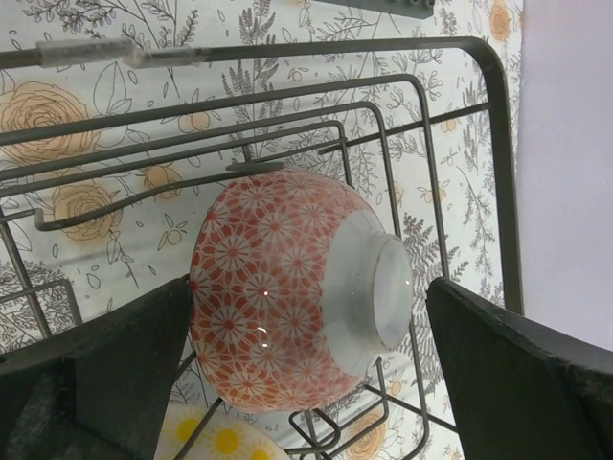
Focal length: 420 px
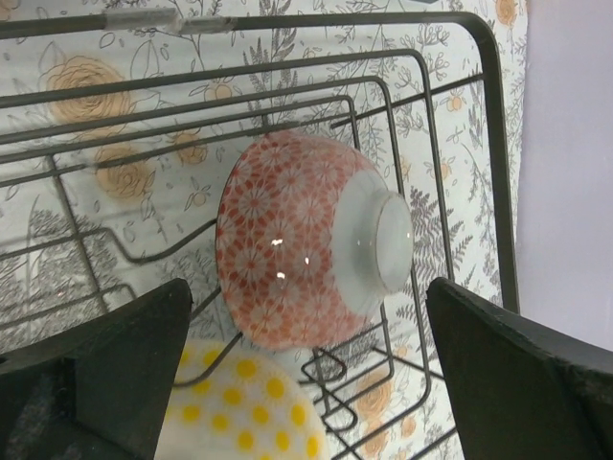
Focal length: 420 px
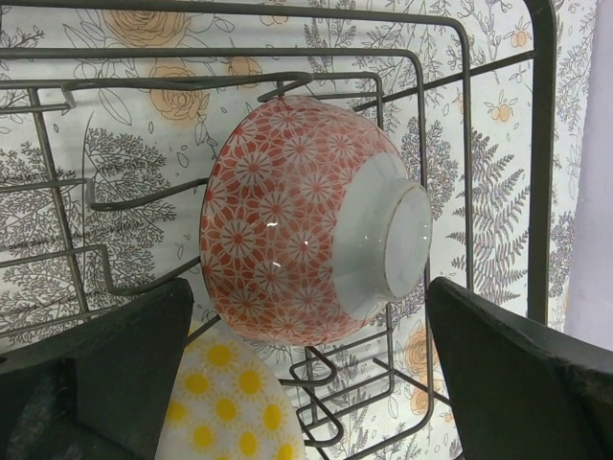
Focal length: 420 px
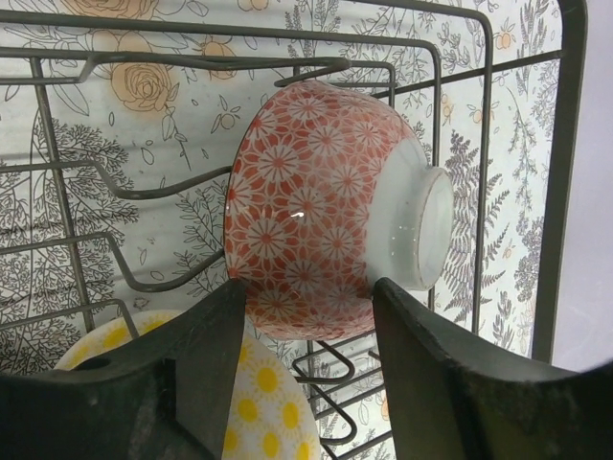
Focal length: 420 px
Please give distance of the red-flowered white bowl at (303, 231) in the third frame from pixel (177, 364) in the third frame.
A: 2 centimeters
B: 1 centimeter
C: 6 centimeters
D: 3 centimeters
C: 6 centimeters
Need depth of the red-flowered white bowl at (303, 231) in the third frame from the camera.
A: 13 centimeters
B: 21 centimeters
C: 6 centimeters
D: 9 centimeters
A: 13 centimeters
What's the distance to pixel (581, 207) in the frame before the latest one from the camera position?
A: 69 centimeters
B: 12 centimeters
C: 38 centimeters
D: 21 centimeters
C: 38 centimeters
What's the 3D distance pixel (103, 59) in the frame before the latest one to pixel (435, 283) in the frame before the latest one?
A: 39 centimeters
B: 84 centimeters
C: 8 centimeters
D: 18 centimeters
D: 18 centimeters
